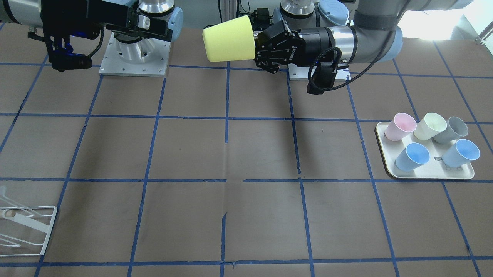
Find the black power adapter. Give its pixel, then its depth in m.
(261, 15), 2.231 m
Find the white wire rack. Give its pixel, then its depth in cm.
(25, 231), 74.4 cm
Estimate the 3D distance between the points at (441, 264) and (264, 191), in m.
0.537
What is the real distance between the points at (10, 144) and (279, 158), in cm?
87.8
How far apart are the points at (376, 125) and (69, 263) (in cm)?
104.9
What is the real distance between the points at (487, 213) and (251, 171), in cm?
74.4
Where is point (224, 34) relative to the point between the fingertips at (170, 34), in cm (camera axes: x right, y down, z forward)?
9.1, -0.2, 0.7
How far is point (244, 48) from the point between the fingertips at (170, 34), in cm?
12.8
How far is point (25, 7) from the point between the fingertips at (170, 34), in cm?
19.7
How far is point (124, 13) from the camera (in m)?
0.366
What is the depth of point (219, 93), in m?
1.026
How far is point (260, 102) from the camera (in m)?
1.010
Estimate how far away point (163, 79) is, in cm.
104.7
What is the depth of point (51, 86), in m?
0.999
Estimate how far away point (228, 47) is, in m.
0.470
